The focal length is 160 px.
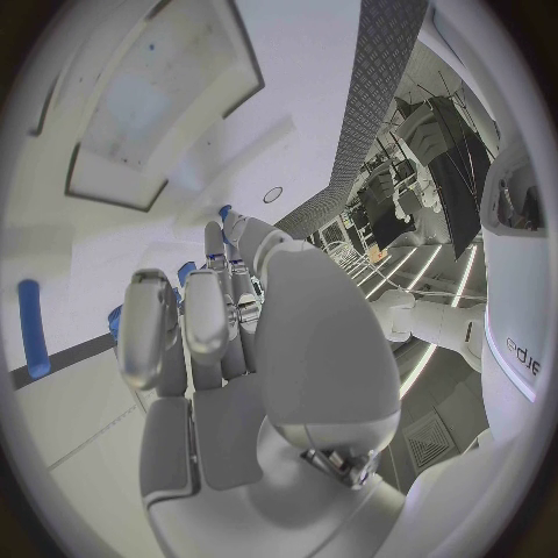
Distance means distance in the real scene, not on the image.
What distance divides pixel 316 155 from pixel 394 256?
375.8cm

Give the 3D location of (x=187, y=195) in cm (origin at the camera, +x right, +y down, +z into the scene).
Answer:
(-5.7, -4.4, 8.9)

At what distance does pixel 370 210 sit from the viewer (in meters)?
2.102

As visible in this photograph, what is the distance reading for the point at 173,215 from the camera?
0.095 metres

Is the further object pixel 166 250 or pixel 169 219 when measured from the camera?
pixel 166 250

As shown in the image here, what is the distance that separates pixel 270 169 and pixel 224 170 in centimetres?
3.9

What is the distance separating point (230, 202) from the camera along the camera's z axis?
0.399ft

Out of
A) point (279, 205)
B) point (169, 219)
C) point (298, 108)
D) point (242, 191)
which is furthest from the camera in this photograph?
point (279, 205)

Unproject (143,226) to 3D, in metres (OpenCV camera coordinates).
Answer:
(-0.087, -0.028, 0.081)

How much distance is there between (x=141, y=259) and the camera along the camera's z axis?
0.105 metres

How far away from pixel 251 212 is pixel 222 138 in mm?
88

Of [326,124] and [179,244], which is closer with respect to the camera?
[326,124]

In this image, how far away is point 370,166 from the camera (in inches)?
62.38

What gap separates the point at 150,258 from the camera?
113mm

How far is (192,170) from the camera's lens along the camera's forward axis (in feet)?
0.244

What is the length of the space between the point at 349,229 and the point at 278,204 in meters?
3.080

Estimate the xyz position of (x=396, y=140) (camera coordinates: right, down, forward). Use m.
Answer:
(1.438, -1.304, 1.209)

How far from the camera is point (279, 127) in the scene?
8.0 centimetres

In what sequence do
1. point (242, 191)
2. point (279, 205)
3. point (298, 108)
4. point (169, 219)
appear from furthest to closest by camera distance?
1. point (279, 205)
2. point (242, 191)
3. point (169, 219)
4. point (298, 108)

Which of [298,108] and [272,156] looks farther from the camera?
[272,156]

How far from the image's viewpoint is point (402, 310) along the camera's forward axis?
0.325 m

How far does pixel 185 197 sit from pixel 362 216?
3.107 meters

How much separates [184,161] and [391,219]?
9.138 ft
